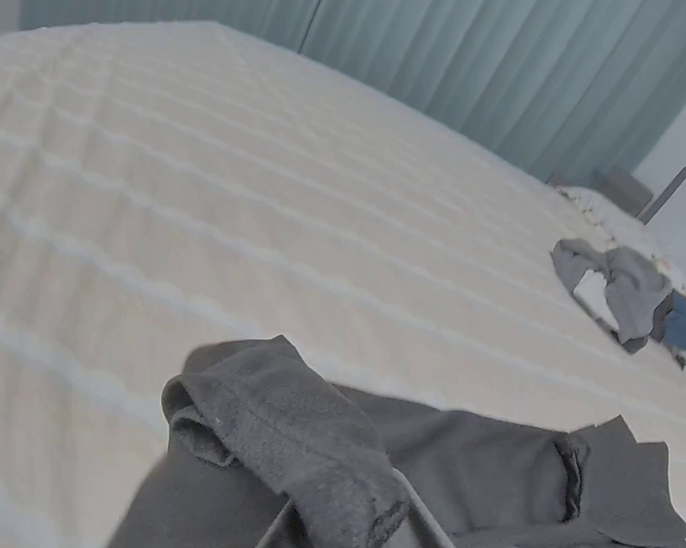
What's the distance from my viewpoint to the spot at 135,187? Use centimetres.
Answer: Roughly 27.3 cm from the viewpoint.
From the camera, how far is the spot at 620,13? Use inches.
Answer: I'd say 41.6 in.
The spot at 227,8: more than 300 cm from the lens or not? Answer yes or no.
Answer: no
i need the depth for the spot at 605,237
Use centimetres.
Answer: Approximately 100.7 cm.
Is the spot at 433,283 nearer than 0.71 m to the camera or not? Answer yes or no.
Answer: yes
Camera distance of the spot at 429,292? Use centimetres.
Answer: It's 33.8 cm away.
